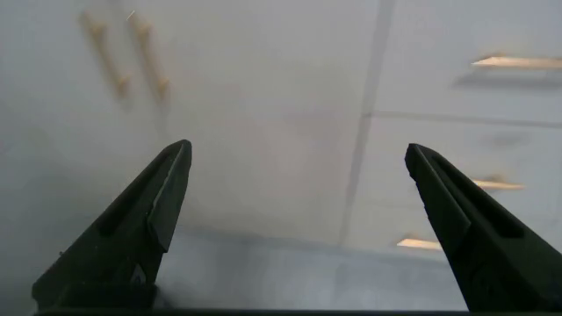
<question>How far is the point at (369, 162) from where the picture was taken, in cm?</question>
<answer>roughly 58.2 centimeters</answer>
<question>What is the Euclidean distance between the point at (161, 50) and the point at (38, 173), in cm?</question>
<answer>roughly 60.4 centimeters</answer>
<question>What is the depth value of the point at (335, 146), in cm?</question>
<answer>roughly 57.3 centimeters</answer>
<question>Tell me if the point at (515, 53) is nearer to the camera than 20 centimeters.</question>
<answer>no</answer>
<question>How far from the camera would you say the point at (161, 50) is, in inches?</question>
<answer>roughly 20.9 inches</answer>
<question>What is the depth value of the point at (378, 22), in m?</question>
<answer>roughly 0.400 meters</answer>
